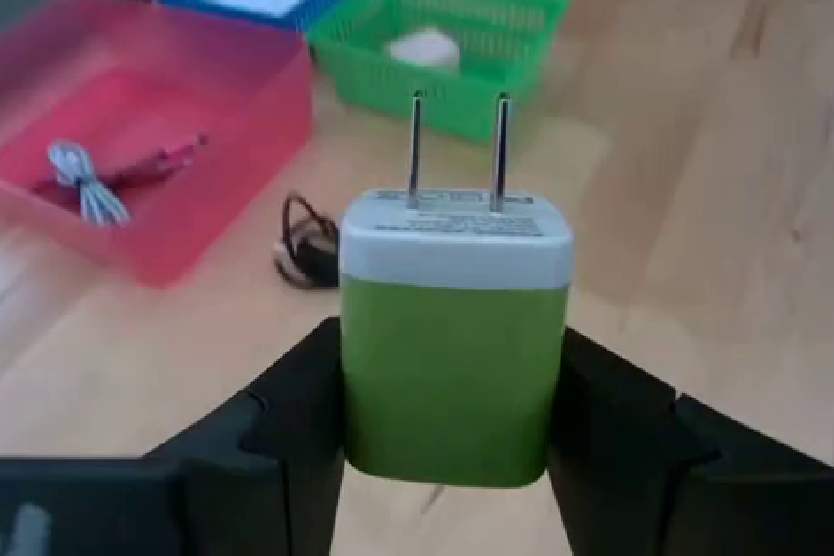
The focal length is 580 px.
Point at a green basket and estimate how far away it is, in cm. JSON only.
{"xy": [498, 18], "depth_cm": 42.0}
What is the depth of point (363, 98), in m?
0.417
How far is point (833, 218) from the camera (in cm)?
32.1
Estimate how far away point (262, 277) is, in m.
0.340
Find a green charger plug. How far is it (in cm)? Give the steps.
Position in the image: (455, 254)
Opposite edges: (343, 288), (568, 292)
Apparent size = sqrt((568 - 343)**2 + (292 - 288)**2) = 225 px
Real size ~ 3.0 cm
Distance = focal length * real size / apparent size = 580 * 3.0 / 225 = 7.7 cm
